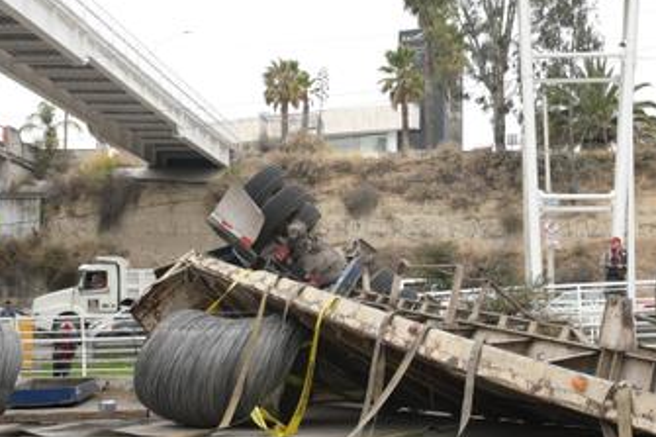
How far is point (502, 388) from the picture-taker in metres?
7.79

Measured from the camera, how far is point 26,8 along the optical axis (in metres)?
26.0

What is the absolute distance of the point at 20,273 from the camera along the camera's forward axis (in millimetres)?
46441

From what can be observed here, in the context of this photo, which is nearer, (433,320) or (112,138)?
(433,320)

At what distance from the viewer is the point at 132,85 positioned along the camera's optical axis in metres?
32.5

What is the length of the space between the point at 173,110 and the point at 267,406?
27932 millimetres

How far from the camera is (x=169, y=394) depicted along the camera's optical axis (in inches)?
416

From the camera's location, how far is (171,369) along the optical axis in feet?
34.5

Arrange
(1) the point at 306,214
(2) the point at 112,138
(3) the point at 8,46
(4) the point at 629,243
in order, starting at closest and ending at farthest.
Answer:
1. (1) the point at 306,214
2. (4) the point at 629,243
3. (3) the point at 8,46
4. (2) the point at 112,138

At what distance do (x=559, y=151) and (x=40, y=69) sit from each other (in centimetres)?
2343

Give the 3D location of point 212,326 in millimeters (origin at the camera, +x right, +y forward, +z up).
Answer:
(-1108, 10488, -1052)

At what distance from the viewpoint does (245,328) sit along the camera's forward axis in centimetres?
1031

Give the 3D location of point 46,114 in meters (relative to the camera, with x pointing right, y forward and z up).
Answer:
(-16.08, 63.52, 5.94)

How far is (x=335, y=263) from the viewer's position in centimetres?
1127

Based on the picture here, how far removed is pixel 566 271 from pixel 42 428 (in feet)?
102

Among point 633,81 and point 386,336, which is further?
point 633,81

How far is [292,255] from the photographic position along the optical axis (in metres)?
11.2

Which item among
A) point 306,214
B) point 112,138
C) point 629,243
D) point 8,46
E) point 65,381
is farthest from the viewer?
point 112,138

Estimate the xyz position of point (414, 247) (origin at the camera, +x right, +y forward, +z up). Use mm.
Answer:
(3611, 44049, -1229)

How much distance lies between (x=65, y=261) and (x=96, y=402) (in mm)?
32194

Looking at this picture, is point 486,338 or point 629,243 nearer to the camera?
point 486,338

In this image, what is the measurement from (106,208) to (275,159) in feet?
25.8

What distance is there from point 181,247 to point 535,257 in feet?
89.3
